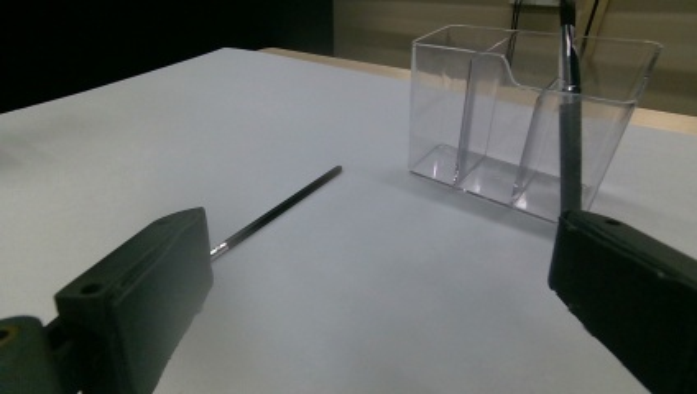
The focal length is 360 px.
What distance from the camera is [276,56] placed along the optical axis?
580 mm

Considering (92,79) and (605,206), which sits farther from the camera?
(92,79)

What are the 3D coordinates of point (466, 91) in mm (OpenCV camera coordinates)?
(74, -66, 223)

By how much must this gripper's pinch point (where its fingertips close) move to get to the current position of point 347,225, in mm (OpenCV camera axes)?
(-9, 14, 131)

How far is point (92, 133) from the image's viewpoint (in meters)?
0.395

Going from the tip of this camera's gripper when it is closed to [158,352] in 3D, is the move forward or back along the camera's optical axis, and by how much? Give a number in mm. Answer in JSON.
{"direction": "back", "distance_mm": 49}

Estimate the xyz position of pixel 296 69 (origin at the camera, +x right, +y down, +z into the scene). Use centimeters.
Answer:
(-7.4, -18.5, 52.2)

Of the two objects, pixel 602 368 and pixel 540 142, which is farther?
pixel 540 142

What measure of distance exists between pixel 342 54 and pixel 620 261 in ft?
6.131

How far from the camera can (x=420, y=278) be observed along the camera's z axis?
0.668ft

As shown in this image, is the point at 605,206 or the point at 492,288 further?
the point at 605,206

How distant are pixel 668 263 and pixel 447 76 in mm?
182

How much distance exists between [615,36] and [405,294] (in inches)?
55.47

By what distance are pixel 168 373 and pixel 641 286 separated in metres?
0.187

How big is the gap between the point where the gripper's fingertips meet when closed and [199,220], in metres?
0.053

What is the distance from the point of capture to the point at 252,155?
1.081 ft

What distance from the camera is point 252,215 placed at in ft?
0.851

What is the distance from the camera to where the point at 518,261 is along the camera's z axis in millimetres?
207

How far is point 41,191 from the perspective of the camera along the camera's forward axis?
305mm

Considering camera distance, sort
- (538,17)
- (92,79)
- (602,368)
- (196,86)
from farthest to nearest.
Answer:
(538,17) > (92,79) > (196,86) > (602,368)

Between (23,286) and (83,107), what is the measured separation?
334 mm

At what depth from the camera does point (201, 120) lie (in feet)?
1.317

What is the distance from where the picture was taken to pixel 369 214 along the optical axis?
0.252m

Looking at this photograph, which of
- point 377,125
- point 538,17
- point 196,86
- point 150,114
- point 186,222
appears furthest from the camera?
point 538,17

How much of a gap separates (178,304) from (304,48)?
134.3cm

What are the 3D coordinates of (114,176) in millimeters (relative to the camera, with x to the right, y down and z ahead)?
(-209, -17, 317)

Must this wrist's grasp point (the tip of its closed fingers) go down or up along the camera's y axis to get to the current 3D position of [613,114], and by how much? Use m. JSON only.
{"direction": "up", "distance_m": 0.048}
